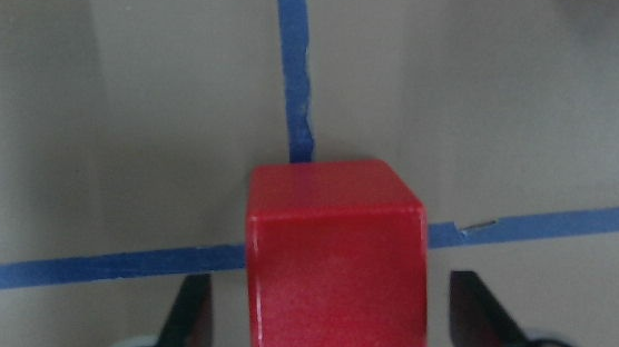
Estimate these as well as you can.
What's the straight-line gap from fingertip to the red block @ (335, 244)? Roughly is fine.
roughly 3 centimeters

